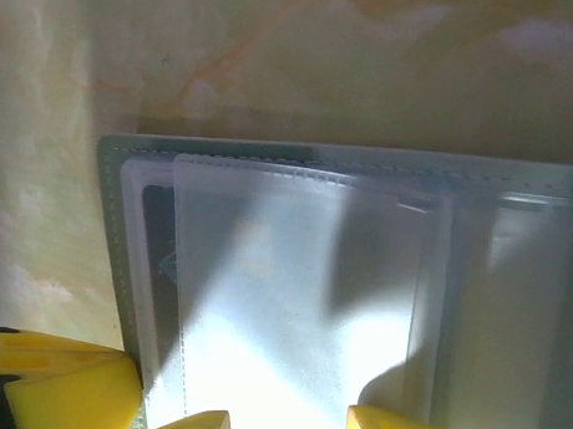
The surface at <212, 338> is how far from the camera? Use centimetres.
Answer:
10.8 cm.
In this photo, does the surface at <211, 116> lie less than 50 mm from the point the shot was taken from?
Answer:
No.
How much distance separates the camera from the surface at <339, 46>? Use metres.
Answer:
0.087 m.
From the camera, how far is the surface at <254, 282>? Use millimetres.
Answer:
98 mm.
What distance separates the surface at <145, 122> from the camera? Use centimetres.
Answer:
11.8 cm.
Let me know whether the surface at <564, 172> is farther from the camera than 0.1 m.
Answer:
No.
